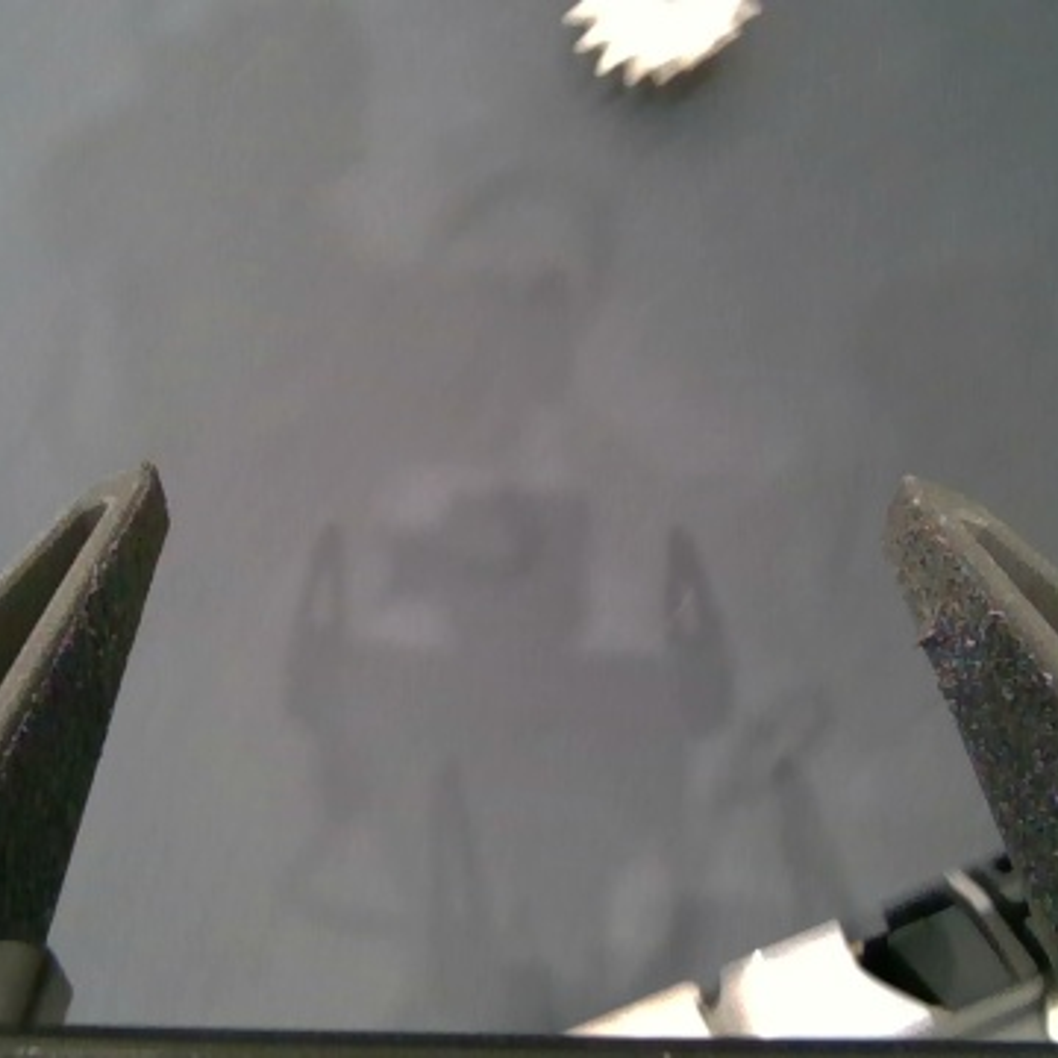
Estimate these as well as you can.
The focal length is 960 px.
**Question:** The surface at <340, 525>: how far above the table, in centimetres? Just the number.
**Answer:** 0.0

